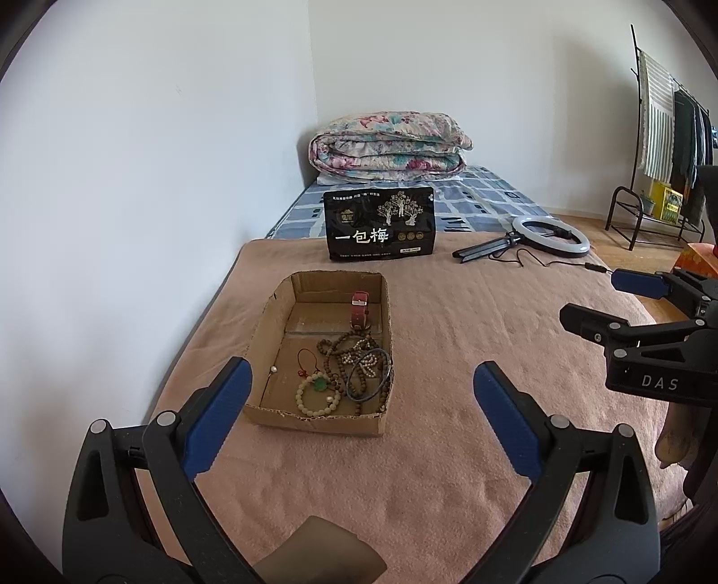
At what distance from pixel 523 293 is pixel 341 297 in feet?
1.15

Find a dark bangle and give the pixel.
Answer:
(370, 380)

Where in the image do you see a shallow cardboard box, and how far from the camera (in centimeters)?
(269, 315), 40.0 centimeters

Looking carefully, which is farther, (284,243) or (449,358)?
(284,243)

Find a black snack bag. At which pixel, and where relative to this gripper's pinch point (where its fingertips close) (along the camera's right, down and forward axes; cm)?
[379,229], offset (4.1, -15.0, 45.0)

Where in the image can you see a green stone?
(320, 382)

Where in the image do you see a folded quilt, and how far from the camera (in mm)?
(388, 148), 1133 mm

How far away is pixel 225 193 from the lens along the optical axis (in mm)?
585

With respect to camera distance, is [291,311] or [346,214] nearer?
[291,311]

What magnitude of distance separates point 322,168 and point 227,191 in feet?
2.15

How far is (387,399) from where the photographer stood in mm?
259

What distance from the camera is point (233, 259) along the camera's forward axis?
629mm

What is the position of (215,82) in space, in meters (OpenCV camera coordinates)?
(-0.340, -0.470, 0.453)

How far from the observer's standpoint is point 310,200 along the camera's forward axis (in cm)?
106.8

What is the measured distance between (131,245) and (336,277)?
1.137 feet

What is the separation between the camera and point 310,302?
49.0cm

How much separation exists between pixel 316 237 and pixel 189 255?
0.37 m

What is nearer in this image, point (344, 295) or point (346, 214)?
point (344, 295)

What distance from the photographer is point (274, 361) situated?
1.249 feet

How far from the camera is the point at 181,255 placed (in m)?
0.44

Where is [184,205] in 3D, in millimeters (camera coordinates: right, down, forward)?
(-336, -150, 437)

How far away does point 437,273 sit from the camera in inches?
21.72

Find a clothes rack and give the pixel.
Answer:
[664, 135]
